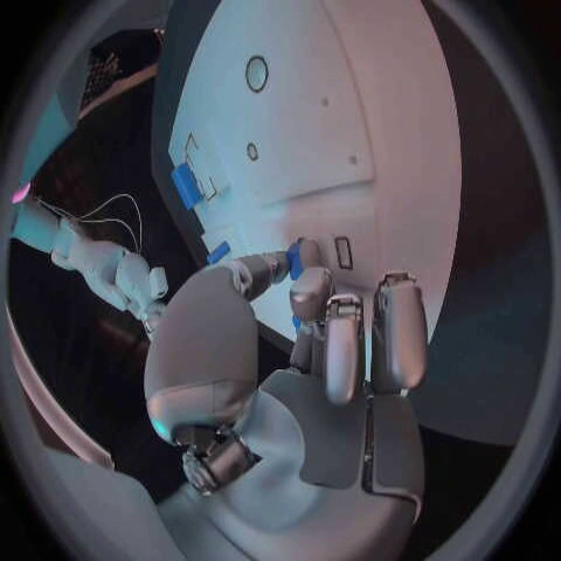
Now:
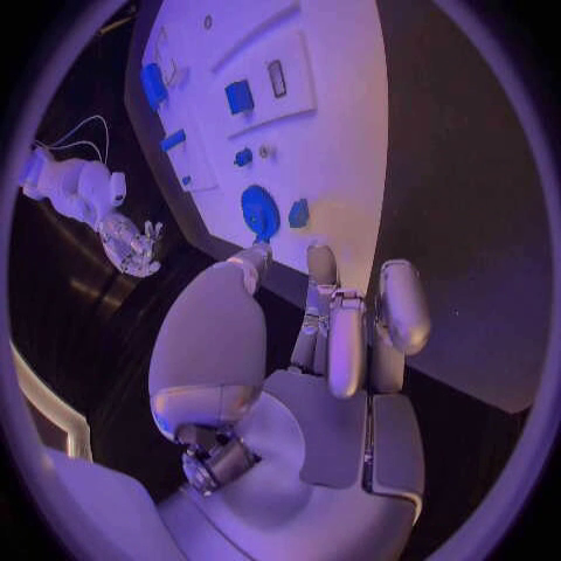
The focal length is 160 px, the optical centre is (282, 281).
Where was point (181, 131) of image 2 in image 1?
[225, 243]
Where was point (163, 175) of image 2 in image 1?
[198, 253]
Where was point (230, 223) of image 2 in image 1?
[277, 320]
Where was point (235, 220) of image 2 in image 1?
[282, 320]
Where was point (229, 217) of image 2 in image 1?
[276, 317]
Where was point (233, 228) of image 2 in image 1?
[279, 324]
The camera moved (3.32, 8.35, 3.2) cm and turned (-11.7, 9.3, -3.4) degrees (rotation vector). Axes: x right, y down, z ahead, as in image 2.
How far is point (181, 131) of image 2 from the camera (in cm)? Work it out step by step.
Match in image 1: (225, 243)
Lens distortion: too large to triangulate
Estimated depth ≈ 17.2 cm
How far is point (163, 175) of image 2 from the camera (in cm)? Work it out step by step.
Match in image 1: (198, 253)
Lens distortion: too large to triangulate
Estimated depth ≈ 37.9 cm
